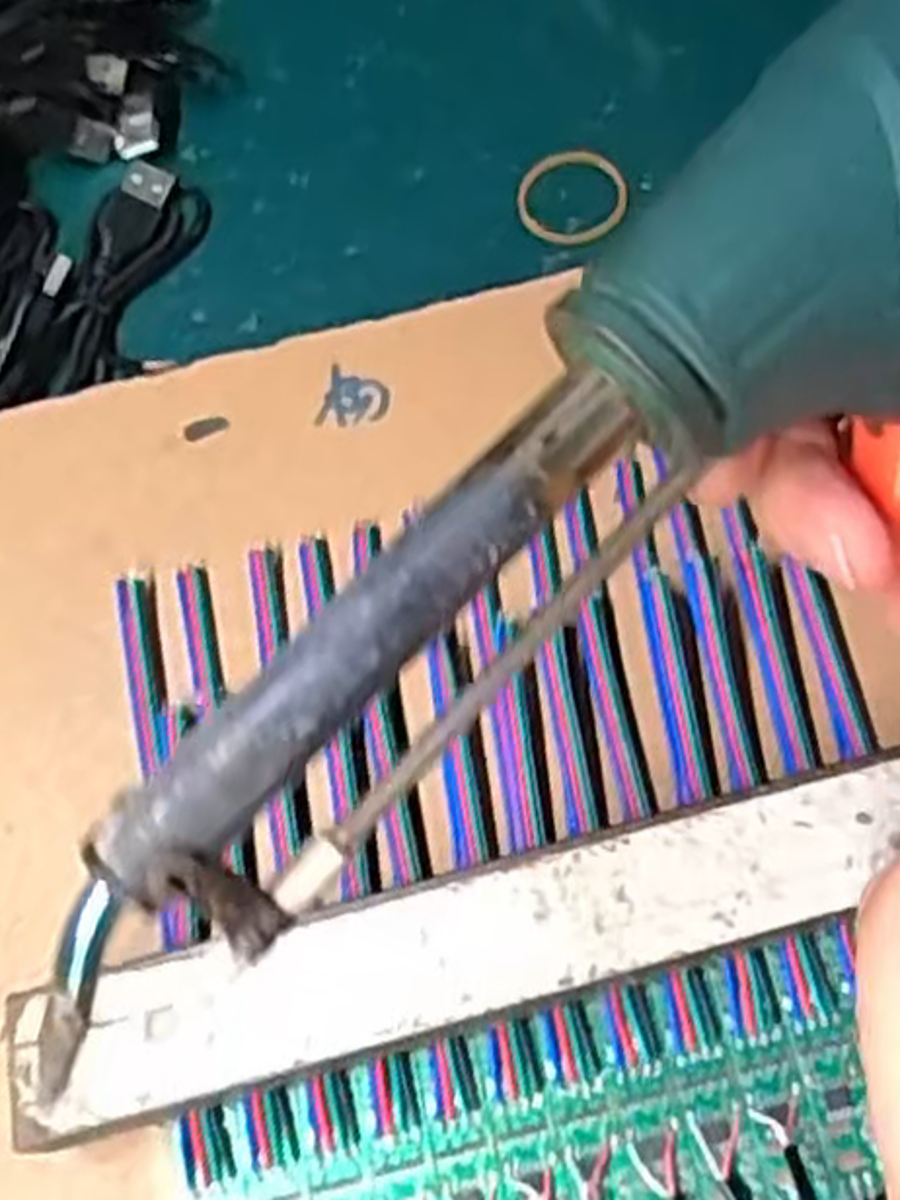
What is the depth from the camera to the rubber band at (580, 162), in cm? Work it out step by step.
Edge pixels: (514, 198), (629, 198)
True size across the view ≈ 3.4 cm
Apparent size = 629 - 514 = 115 px
Focal length ≈ 1320 px
Distance = focal length × true size / apparent size = 1320 × 3.4 / 115 = 39.0 cm
